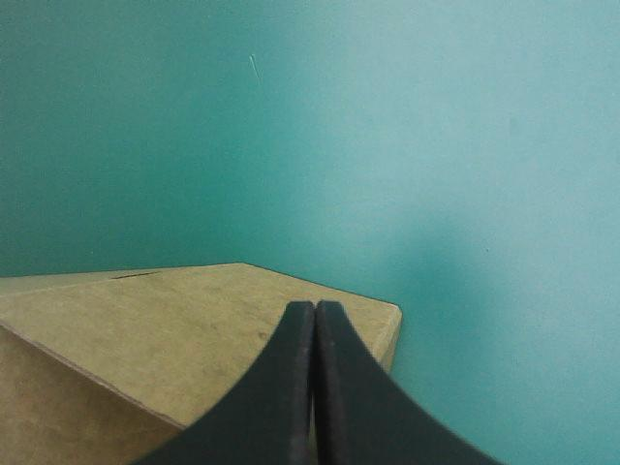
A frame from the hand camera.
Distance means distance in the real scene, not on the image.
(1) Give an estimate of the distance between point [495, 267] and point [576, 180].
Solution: 62 millimeters.
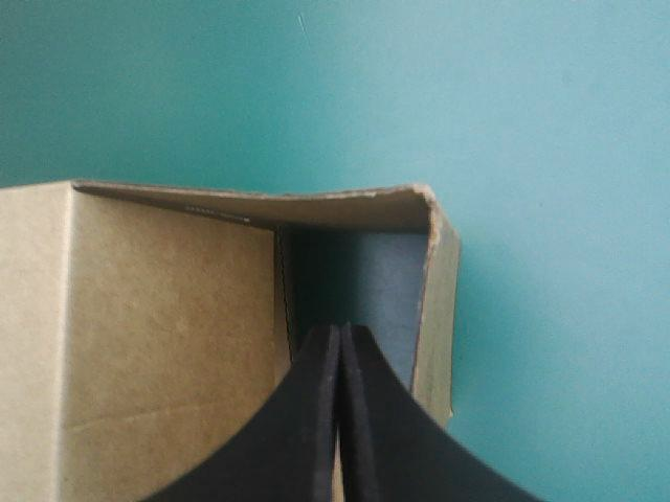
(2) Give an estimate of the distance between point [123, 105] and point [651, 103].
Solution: 333 millimeters.
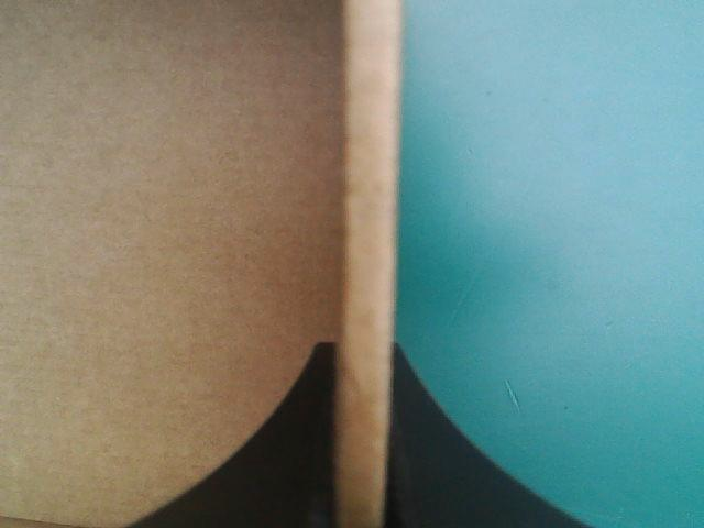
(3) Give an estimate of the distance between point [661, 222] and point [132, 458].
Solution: 172 millimeters.
